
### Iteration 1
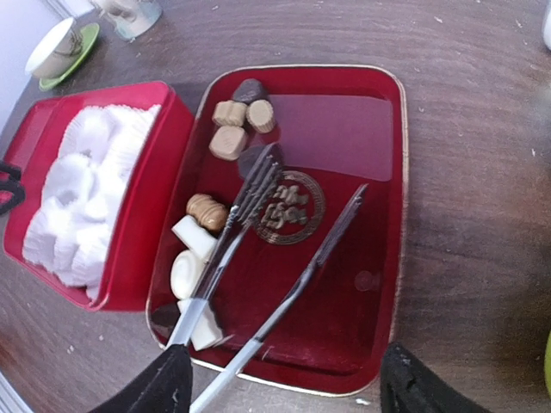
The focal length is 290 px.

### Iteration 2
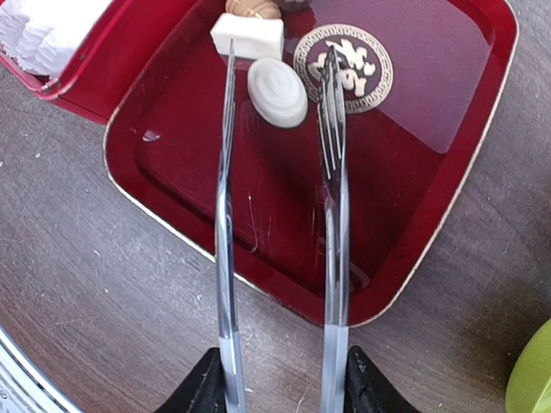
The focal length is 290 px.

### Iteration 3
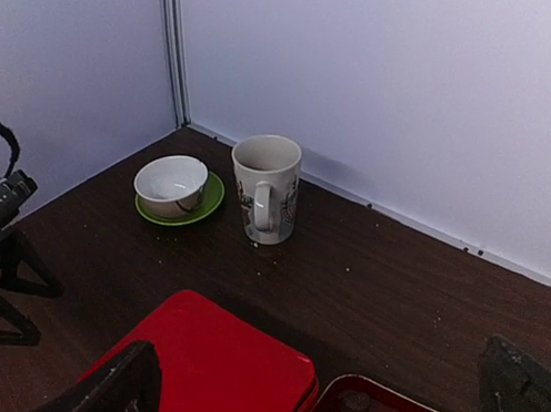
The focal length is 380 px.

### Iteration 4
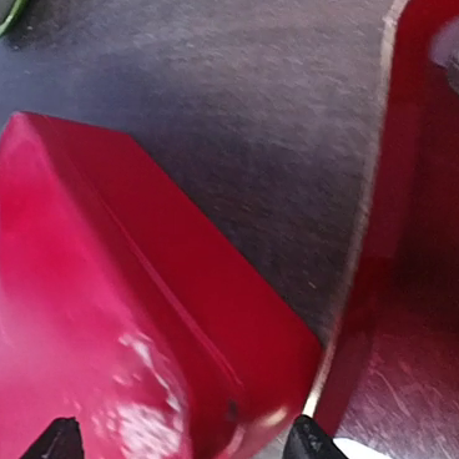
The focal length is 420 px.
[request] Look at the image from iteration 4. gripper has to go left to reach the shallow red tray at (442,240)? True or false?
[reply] False.
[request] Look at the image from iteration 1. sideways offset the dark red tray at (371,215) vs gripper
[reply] Right: 6.0 centimetres.
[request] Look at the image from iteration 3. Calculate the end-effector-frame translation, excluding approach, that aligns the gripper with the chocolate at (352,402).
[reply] Right: 3.9 centimetres and down: 27.2 centimetres.
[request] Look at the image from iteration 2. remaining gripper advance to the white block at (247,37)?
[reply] Roughly 8.5 centimetres.
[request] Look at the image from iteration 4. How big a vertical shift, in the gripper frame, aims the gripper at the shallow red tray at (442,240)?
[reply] Up: 3.3 centimetres.
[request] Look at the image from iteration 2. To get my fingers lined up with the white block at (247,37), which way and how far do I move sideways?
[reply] Left: 1.8 centimetres.
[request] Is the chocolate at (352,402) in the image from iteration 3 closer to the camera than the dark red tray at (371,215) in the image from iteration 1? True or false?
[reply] False.
